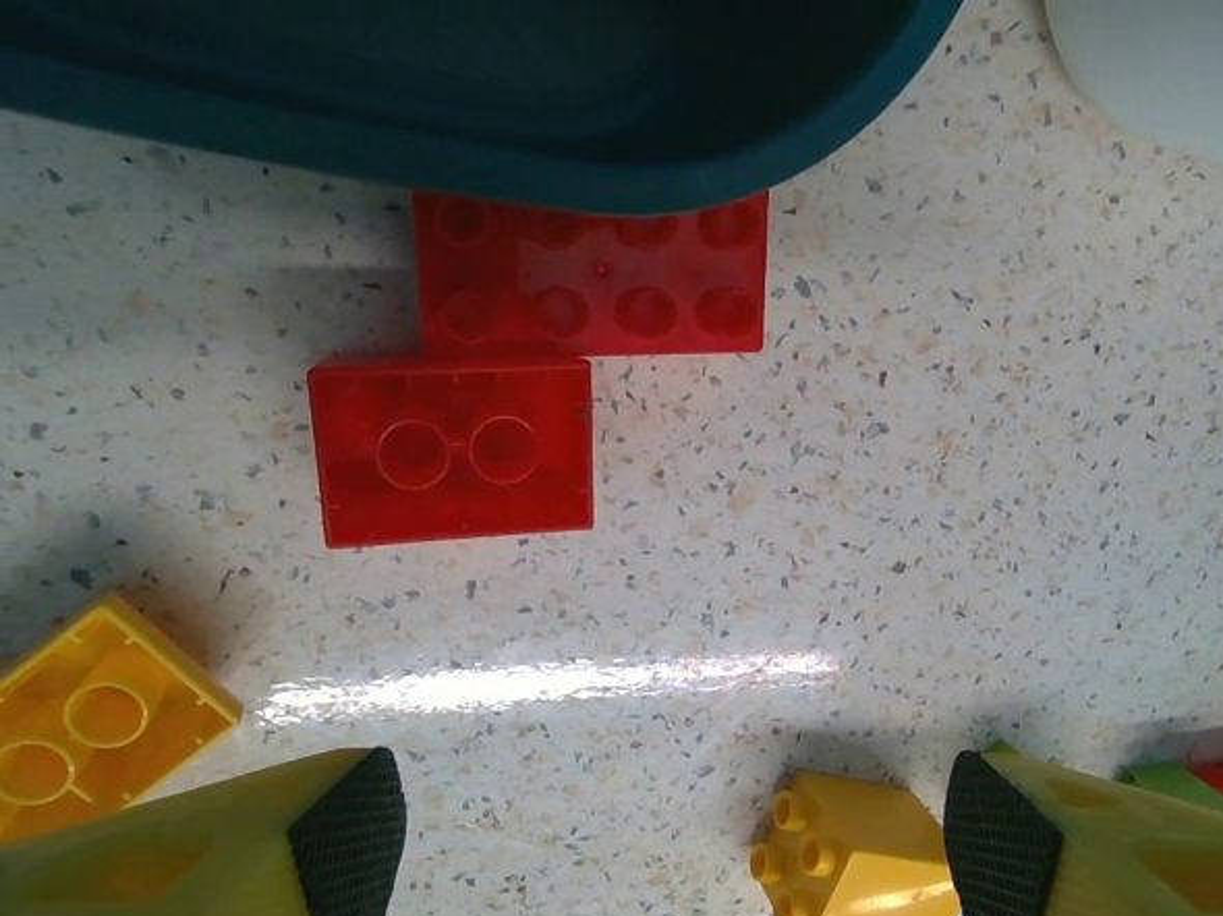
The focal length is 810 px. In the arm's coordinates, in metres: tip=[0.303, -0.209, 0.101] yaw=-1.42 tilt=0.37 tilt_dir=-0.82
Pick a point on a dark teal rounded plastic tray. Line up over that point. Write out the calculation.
Dark teal rounded plastic tray: at (583, 104)
Spot straight below the gripper: (551, 549)
Error right in the picture ≈ 0.008 m
Error up in the picture ≈ 0.088 m
Picture right, in the arm's axes = (cos(yaw), sin(yaw)) = (cos(-1.42), sin(-1.42)) = (0.150, -0.989)
Picture up, in the arm's axes = (-sin(yaw), cos(yaw)) = (0.989, 0.150)
Move = error right × picture right + error up × picture up = 0.008 × (0.150, -0.989) + 0.088 × (0.989, 0.150) = (0.088, 0.005) m
New position = tip + move = (0.303, -0.209) + (0.088, 0.005) = (0.391, -0.204) m
Length of the move = √(0.088² + 0.005²) = 0.088 m
Lined up before moving (within 0.02 m)? 0.088 ≥ 0.02, so no
